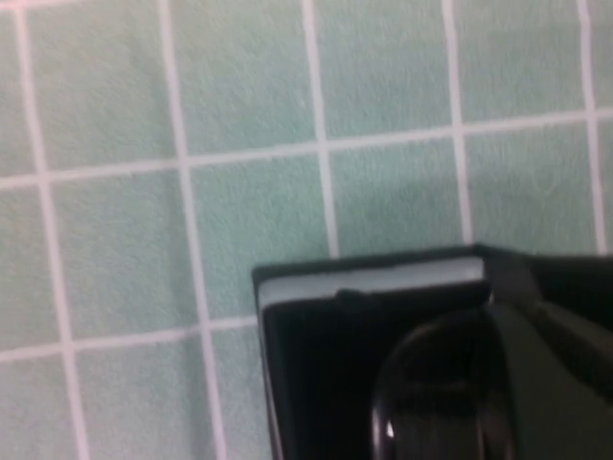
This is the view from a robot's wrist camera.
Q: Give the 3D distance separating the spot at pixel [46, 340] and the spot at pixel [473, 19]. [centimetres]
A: 15.1 cm
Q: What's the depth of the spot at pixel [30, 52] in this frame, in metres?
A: 0.157 m
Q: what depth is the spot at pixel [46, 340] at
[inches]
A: 6.3 in
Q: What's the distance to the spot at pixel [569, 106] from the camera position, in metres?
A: 0.171 m
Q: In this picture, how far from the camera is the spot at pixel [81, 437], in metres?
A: 0.163 m
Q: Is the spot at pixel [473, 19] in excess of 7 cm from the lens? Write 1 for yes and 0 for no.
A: 1
